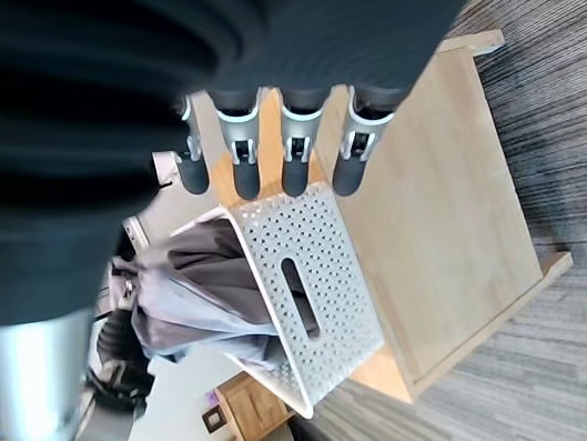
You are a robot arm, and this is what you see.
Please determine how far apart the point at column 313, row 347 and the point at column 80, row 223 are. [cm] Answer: Around 35.7 cm.
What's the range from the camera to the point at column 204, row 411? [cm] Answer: Around 165.3 cm.
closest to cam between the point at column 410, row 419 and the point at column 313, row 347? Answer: The point at column 313, row 347.
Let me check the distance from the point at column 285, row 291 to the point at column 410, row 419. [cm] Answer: Around 101.8 cm.
